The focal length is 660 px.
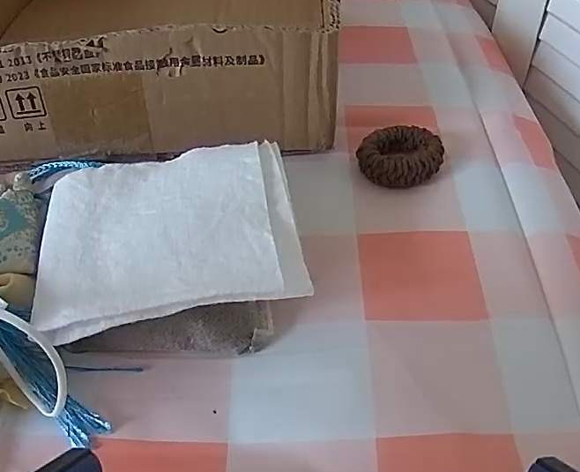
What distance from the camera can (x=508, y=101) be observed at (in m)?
0.42

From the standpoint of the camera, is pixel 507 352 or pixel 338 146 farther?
pixel 338 146

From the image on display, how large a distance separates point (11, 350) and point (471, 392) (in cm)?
19.0

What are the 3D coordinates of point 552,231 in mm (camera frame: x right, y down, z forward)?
(136, -4, 324)

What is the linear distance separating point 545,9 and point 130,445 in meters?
0.42

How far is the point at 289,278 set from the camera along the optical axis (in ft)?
0.84

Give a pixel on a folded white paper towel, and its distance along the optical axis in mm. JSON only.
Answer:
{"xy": [163, 241], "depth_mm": 265}

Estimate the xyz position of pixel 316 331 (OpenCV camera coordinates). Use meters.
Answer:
(0.011, 0.041, 0.279)

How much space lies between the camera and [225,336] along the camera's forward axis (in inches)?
10.62

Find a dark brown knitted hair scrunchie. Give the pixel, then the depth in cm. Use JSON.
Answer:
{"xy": [401, 157], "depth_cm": 34.3}

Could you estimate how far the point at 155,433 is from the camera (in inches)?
9.60

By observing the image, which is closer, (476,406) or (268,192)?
(476,406)

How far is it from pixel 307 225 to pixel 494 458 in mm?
147

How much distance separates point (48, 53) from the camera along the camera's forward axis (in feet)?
1.02

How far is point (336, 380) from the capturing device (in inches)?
10.29

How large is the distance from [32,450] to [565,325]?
0.24 meters

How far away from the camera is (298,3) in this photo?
48.5cm

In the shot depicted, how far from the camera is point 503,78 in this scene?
1.443 feet

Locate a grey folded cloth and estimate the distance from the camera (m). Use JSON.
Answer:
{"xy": [198, 331], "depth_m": 0.269}

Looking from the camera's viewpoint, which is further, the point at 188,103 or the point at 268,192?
the point at 188,103
